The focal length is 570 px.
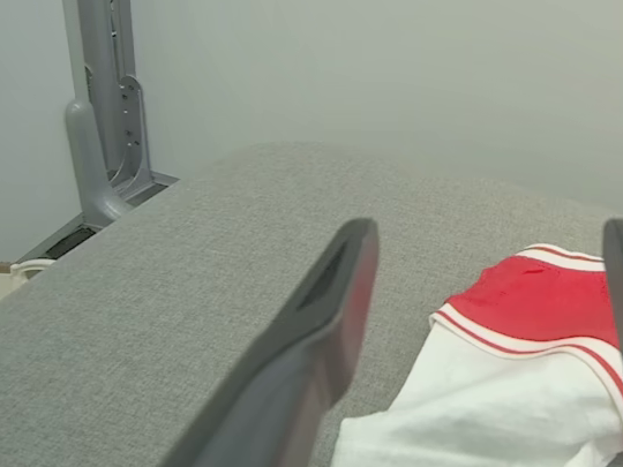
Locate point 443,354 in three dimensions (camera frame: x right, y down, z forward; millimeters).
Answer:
(65, 61, 278)

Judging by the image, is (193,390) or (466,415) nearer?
(466,415)

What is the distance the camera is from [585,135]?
69.8 cm

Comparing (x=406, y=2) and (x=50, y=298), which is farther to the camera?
(x=406, y=2)

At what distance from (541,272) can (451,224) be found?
0.352ft

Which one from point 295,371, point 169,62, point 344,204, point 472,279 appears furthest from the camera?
point 169,62

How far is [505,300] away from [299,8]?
2.004ft

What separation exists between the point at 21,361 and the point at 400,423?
0.197m

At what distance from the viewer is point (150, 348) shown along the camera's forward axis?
31.8 centimetres

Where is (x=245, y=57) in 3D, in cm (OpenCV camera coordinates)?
(-9.3, -25.7, 86.1)

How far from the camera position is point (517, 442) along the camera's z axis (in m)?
0.227

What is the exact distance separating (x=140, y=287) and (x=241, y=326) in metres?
0.072

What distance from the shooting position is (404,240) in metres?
0.389

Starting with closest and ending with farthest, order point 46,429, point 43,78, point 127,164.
1. point 46,429
2. point 43,78
3. point 127,164

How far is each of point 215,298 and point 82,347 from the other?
0.220 feet

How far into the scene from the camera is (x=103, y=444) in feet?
0.894

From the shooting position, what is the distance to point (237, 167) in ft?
1.643

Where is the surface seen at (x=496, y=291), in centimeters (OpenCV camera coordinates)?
(10.3, 3.3, 30.8)

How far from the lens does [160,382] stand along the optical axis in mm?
299

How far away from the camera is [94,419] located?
284 millimetres

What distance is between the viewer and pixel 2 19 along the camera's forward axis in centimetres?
70.0

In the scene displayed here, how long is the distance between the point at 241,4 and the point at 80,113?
0.844 ft

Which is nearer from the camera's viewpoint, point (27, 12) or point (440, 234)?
point (440, 234)
